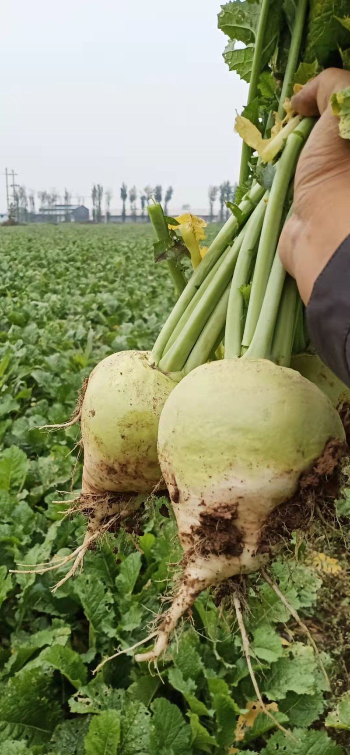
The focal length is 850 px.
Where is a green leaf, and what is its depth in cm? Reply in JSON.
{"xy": [96, 604], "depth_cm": 88.6}
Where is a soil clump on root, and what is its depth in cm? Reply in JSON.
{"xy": [218, 532], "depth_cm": 53.4}
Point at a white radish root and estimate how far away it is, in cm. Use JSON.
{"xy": [92, 533], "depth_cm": 64.0}
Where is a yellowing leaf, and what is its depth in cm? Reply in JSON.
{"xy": [275, 132], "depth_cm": 59.2}
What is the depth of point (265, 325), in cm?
55.2
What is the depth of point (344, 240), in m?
0.498
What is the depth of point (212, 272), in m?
0.598
